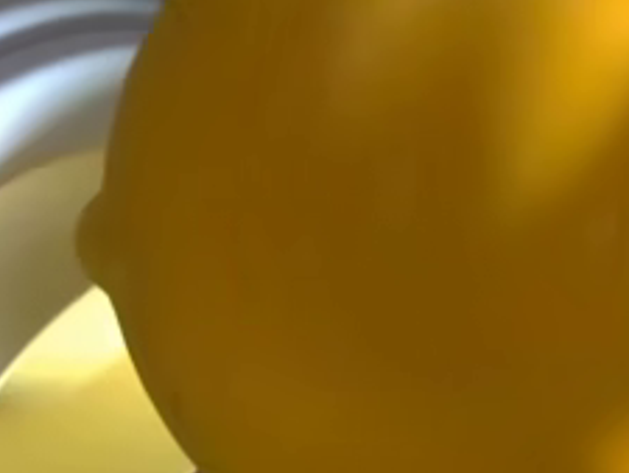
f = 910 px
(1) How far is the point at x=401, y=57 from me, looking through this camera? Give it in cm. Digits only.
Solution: 9.3
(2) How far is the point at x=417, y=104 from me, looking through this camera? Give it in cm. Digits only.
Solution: 9.5
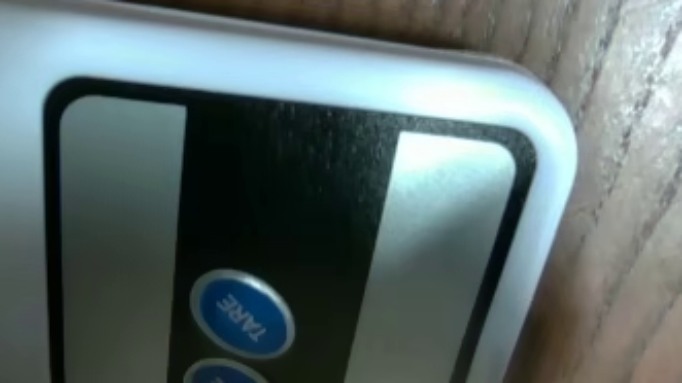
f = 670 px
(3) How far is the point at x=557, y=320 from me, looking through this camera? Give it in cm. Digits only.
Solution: 10.7
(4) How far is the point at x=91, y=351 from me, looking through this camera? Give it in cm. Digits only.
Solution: 8.4
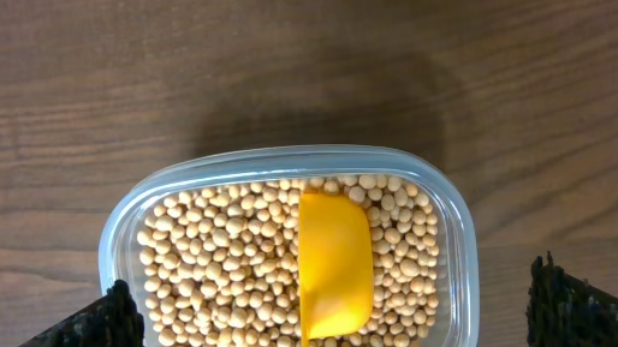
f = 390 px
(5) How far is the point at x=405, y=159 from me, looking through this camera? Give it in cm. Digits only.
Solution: 16.0
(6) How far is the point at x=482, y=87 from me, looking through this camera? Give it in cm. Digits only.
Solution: 22.0
